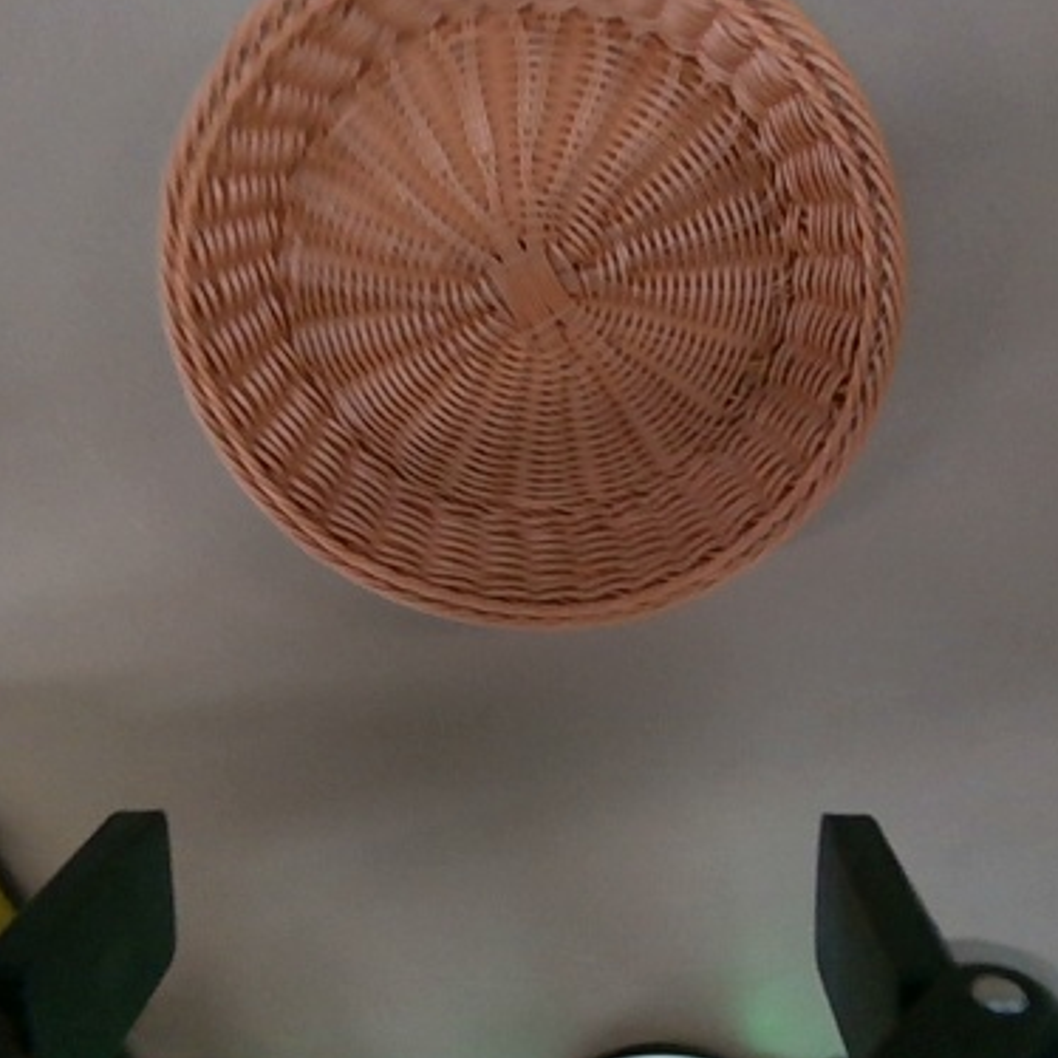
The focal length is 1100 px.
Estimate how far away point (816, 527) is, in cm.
52.9
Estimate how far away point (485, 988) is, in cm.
65.5
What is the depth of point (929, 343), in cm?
49.1
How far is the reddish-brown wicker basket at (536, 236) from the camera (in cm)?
42.3
